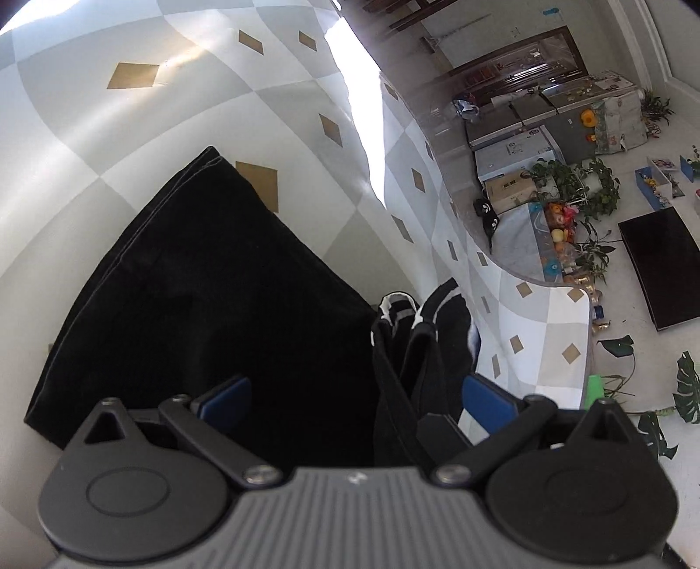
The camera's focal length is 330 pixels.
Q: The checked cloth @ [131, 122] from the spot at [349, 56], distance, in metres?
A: Roughly 0.53 m
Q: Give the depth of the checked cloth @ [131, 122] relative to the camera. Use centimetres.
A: Roughly 17 cm
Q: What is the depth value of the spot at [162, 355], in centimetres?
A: Roughly 15 cm
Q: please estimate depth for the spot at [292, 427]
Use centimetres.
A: Roughly 20 cm
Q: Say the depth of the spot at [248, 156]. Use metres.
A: Roughly 0.24 m
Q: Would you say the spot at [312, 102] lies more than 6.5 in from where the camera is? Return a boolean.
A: True
